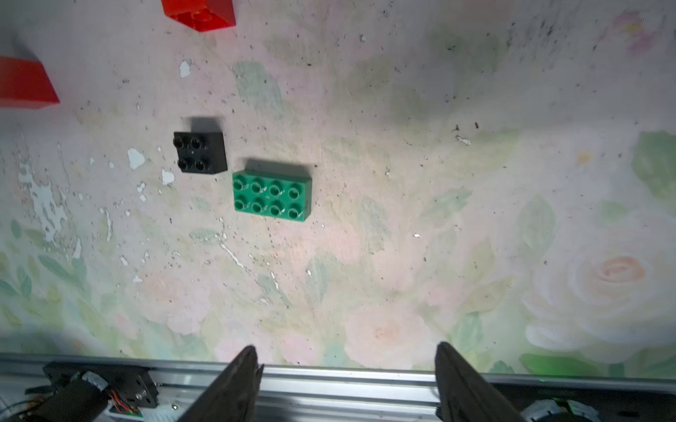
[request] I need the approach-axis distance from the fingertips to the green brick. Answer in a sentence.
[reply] The fingertips would draw level with the green brick after a forward move of 11.8cm.
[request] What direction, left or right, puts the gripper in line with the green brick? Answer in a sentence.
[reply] To bring the tool in line with the green brick, nudge it left.
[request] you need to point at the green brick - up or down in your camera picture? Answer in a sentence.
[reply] In the wrist camera image, pointing straight at the green brick requires the gripper to move up.
